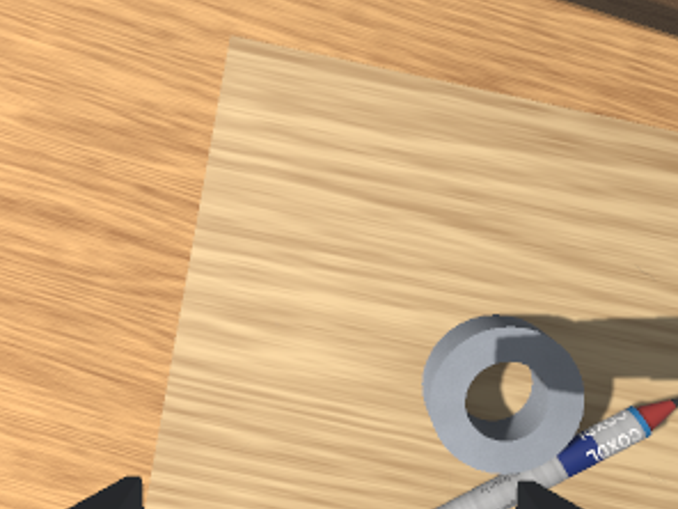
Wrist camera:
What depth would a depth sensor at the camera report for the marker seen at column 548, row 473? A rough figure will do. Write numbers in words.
twenty-four centimetres
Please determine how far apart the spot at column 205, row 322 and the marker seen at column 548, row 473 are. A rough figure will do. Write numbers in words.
fifteen centimetres
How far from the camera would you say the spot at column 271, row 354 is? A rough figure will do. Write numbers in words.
twenty-four centimetres
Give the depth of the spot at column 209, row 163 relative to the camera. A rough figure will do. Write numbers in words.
twenty-three centimetres
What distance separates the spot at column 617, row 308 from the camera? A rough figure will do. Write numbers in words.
twenty-four centimetres
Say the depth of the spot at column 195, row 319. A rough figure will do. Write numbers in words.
twenty-four centimetres
